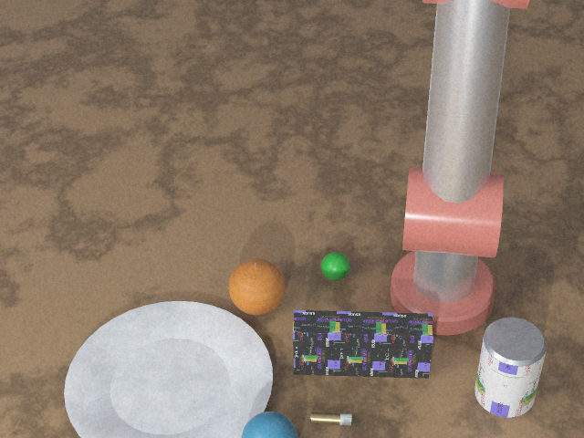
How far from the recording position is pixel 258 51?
1.84 meters

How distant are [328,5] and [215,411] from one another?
0.94m

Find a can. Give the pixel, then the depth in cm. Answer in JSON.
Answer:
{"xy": [510, 367], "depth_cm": 119.2}

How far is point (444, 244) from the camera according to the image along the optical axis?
126.4cm

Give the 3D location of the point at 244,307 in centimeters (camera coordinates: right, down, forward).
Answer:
(-6.3, 11.6, 135.8)

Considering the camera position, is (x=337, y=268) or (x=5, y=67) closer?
(x=337, y=268)

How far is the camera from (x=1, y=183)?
1.60 meters

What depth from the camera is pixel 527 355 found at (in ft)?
3.92

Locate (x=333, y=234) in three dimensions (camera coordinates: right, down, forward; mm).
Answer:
(61, 22, 1502)

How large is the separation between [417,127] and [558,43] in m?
0.36

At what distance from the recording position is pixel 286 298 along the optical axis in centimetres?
141.2

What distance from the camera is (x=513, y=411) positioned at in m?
1.25

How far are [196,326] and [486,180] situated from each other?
16.80 inches

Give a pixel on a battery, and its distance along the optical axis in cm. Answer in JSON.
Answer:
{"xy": [331, 418], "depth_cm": 125.2}

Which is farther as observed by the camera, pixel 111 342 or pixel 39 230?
pixel 39 230

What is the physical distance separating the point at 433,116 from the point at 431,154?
0.162 ft

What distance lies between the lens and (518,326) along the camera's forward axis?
122.5 centimetres

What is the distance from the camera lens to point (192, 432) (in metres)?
1.25
